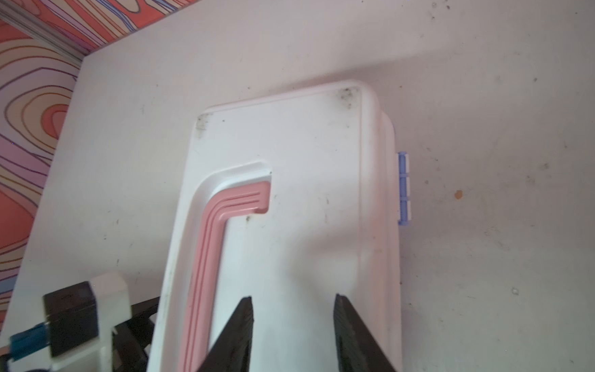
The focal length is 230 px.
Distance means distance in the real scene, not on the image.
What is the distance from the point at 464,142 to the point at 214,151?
0.734ft

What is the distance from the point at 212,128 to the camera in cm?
16.3

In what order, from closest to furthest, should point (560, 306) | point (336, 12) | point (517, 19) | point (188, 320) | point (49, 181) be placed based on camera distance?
point (188, 320)
point (560, 306)
point (517, 19)
point (336, 12)
point (49, 181)

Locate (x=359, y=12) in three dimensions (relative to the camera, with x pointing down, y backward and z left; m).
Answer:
(-0.211, -0.293, -0.079)

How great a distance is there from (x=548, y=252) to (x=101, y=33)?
0.900 m

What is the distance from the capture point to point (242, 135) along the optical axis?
0.151 m

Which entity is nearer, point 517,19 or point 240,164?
point 240,164

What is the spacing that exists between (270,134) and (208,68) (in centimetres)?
31.8

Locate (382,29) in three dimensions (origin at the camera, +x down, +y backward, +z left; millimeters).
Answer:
(-178, -275, -103)

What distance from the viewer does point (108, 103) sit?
1.595 feet

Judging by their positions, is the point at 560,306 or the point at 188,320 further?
the point at 560,306

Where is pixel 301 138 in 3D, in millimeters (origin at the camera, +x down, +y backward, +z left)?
(-27, -135, -2)

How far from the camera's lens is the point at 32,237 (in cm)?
48.4

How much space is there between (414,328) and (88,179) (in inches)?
23.33

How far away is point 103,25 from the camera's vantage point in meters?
0.541

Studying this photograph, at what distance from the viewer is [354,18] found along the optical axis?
294 mm

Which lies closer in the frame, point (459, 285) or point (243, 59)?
point (459, 285)

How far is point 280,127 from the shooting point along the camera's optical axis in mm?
142

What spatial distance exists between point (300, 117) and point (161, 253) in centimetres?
30.6

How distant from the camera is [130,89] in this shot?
18.24 inches

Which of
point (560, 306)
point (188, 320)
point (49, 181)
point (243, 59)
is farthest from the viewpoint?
point (49, 181)

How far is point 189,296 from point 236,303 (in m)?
0.037

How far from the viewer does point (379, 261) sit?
0.112m
